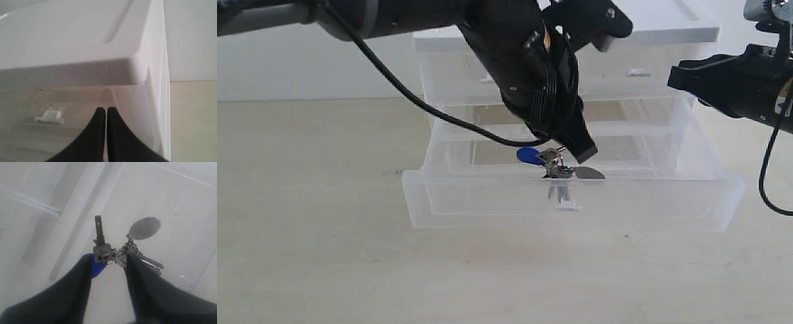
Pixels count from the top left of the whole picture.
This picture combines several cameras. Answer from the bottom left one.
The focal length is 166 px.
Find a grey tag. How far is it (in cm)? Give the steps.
Location: (144, 228)
Edge pixels: (129, 235), (160, 220)
Size in the image = sqrt((160 - 129)^2 + (235 - 220)^2) = 34 px
Physical size ≈ 5.6 cm
Distance = focal length * physical size / size in the image = 166 * 5.6 / 34 = 27.3 cm
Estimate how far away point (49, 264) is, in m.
0.330
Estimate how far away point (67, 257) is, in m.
0.319
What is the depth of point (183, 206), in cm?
26.7
